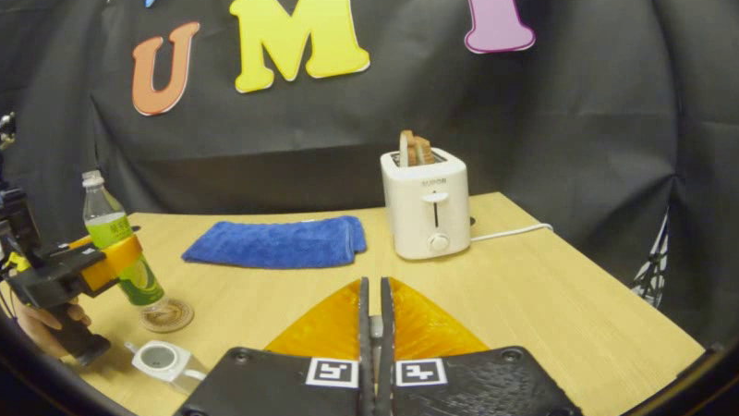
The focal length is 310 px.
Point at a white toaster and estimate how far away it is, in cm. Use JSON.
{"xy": [426, 189], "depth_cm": 39.8}
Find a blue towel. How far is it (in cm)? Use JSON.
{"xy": [320, 244], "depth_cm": 49.8}
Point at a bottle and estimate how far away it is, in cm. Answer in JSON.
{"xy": [142, 286], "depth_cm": 24.3}
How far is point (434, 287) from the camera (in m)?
0.35
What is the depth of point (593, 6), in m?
0.42
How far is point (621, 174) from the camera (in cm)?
48.6
